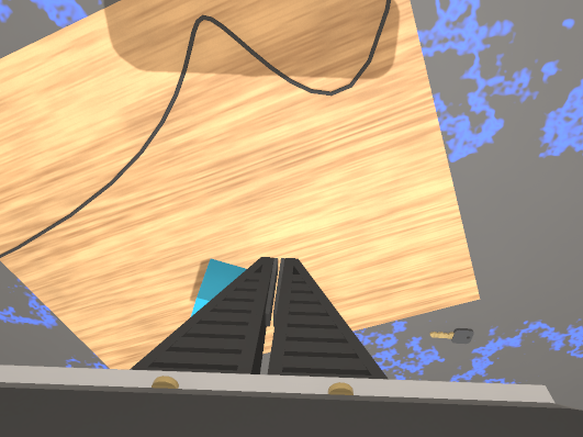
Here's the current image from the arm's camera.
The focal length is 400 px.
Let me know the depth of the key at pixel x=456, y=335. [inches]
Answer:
16.7 inches
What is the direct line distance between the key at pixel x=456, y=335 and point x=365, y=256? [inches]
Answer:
5.8 inches
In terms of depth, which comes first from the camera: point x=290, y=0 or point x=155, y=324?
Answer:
Point x=290, y=0
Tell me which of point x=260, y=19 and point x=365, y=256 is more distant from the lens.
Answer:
Point x=365, y=256
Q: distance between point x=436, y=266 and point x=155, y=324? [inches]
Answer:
11.6 inches
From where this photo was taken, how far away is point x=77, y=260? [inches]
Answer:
15.6 inches
